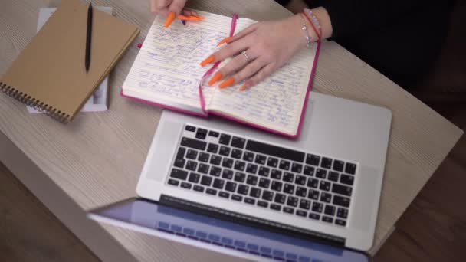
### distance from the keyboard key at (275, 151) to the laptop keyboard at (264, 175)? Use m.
0.043m

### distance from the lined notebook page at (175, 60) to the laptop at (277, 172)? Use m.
0.246m

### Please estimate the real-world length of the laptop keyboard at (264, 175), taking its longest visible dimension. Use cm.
26.9cm

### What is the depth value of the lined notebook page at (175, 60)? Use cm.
83.4cm

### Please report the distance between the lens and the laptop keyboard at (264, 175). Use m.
0.771m

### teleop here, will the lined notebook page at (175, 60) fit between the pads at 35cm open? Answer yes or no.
yes

